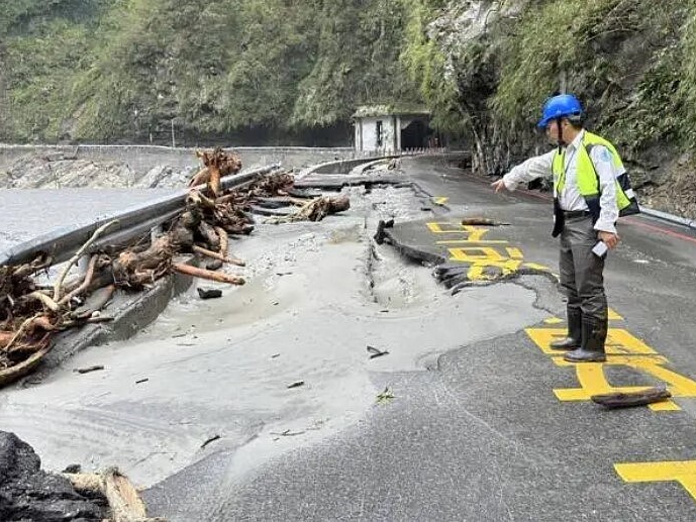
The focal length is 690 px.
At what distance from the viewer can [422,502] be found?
9.16 feet

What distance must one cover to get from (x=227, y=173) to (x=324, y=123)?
165ft

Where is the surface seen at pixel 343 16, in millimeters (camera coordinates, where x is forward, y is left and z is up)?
(61654, 339, 21654)

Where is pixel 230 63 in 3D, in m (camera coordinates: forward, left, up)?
(66.69, 11.11, 18.82)

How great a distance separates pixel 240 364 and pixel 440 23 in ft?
80.5

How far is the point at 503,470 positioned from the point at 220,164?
940 centimetres

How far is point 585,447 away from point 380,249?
20.3ft

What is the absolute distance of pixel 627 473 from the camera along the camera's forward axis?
9.79 ft

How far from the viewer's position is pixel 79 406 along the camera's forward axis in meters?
4.03

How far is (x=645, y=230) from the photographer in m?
10.7

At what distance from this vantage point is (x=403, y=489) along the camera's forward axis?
2.90 meters

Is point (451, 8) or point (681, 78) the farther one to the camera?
point (451, 8)

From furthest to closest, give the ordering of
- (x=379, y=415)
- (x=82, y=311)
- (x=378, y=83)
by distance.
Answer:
(x=378, y=83) → (x=82, y=311) → (x=379, y=415)

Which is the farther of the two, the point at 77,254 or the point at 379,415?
the point at 77,254

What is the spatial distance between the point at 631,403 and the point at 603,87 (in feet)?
43.3

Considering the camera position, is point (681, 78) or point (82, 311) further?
point (681, 78)

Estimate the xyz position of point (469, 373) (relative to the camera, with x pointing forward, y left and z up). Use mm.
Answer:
(4300, -756, -699)

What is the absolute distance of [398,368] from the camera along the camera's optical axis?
175 inches

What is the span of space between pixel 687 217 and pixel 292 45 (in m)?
57.0

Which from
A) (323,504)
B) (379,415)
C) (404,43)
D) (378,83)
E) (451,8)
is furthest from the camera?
(378,83)

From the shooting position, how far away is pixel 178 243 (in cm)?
842

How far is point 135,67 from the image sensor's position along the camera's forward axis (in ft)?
228

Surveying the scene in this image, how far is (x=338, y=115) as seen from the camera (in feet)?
199
